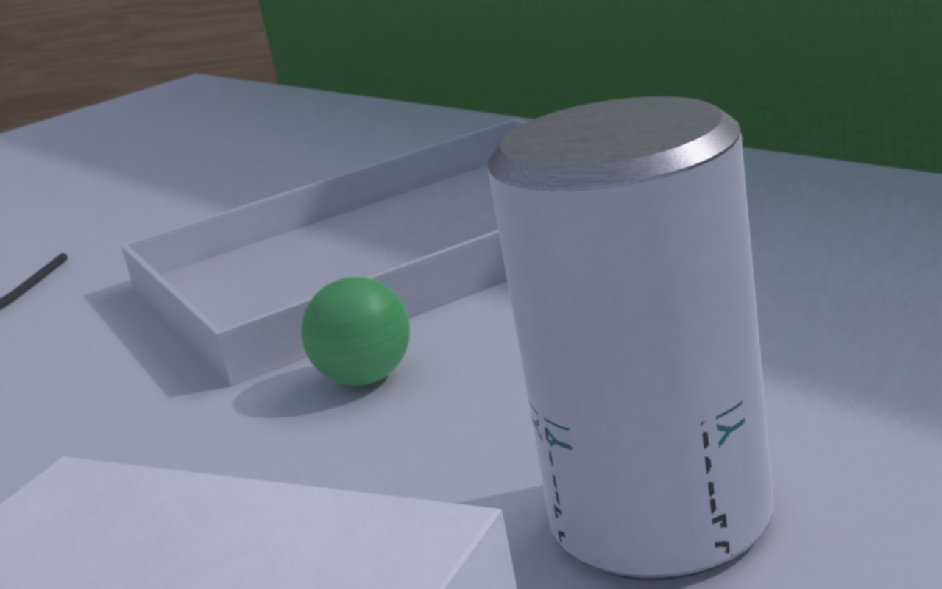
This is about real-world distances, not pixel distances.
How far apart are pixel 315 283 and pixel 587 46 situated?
0.372 m

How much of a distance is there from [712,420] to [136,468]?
14.6 cm

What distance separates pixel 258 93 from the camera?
103.7cm

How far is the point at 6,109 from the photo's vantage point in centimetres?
421.3

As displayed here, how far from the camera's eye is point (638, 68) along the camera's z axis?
2.774 feet

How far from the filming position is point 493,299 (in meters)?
0.541

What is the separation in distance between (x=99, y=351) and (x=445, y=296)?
0.539 feet

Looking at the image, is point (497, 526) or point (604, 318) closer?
point (497, 526)

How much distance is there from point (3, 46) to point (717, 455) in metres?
4.226

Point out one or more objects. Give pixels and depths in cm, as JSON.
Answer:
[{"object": "ball", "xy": [355, 330], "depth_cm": 45.9}, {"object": "tray", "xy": [324, 249], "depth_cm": 63.1}]

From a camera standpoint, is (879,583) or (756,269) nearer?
(879,583)

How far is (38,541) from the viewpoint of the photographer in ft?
0.881

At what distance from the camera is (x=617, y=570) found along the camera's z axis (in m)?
0.336

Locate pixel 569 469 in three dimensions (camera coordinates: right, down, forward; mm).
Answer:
(27, 48, 331)

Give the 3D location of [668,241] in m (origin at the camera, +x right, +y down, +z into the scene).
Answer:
(0.048, -0.013, 0.296)

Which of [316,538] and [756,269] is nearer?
[316,538]

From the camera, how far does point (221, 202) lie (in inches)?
29.70

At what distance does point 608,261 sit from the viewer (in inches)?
11.70
